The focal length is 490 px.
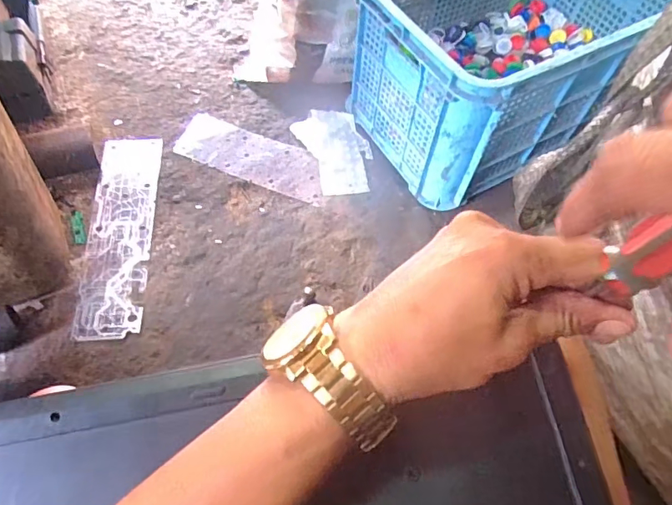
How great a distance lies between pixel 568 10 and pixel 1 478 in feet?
3.836

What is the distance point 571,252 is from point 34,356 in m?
0.784

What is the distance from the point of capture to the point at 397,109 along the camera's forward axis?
2.891ft

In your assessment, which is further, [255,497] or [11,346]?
[11,346]

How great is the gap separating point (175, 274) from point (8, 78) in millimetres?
462

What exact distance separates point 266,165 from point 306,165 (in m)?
0.079

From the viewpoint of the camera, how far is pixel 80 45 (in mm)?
1036

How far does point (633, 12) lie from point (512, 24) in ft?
0.691

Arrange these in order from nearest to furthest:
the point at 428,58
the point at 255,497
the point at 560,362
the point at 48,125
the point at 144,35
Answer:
the point at 255,497 → the point at 560,362 → the point at 428,58 → the point at 48,125 → the point at 144,35

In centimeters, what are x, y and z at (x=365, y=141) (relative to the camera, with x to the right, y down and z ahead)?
(5.8, -22.4, 100.5)

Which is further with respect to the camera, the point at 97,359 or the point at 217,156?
the point at 217,156

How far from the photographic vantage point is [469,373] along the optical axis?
0.744 feet

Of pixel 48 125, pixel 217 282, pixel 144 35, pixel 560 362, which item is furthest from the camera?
pixel 144 35

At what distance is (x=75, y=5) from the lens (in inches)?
42.75

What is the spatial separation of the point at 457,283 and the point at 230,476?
0.417 ft

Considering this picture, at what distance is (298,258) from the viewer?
87.7 cm

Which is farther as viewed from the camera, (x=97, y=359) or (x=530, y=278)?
(x=97, y=359)

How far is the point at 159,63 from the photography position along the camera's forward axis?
3.418 ft

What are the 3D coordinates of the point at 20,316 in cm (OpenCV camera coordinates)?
(-49.8, 10.1, 74.7)

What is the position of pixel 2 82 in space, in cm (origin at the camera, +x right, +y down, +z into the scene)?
(-59.2, -30.1, 83.7)

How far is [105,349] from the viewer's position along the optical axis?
75.3cm

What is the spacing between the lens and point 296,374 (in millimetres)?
223

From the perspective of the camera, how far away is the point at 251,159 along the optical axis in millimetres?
960
